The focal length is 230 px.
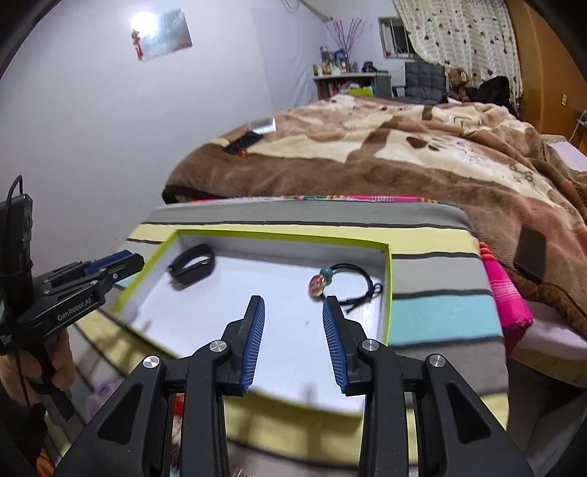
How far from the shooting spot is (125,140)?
997 mm

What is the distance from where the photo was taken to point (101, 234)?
3.562ft

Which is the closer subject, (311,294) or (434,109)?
(311,294)

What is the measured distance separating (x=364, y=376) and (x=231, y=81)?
1.919 m

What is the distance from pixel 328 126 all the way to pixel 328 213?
0.677m

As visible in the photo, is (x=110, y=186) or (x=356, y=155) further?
(x=110, y=186)

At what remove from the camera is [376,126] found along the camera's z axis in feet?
2.342

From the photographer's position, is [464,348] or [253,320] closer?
[253,320]

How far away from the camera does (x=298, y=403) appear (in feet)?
0.451

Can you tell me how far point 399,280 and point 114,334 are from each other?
1.135 ft

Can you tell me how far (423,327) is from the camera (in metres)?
0.159

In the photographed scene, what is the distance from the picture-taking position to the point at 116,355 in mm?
186

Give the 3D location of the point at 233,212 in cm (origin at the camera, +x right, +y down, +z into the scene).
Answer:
(-9.4, -5.4, 34.9)

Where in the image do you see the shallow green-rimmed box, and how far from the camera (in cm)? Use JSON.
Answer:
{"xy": [388, 294], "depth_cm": 16.7}

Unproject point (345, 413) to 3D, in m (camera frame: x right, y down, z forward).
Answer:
(0.038, 0.118, 0.125)

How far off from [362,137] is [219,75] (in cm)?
133.9

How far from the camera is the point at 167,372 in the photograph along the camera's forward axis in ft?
0.215

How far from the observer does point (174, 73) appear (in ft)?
3.344

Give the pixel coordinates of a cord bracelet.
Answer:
[341,283]
